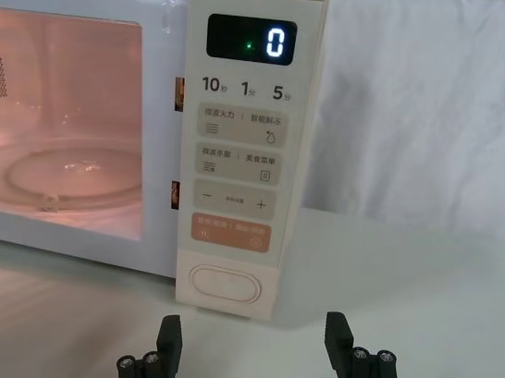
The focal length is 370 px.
Question: Can you tell how far the button is from the camera, in cm? Roughly is fine.
Answer: 29 centimetres.

Question: Guess the length of the button. I need it in cm. Roughly is fine.
Answer: 6 centimetres.

